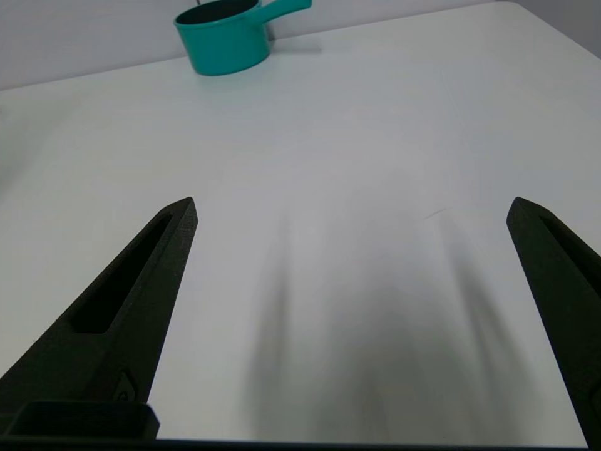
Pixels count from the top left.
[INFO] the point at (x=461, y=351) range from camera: 0.19m
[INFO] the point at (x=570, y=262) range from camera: 0.10m
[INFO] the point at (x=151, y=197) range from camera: 0.33m
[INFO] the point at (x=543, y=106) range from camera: 0.34m
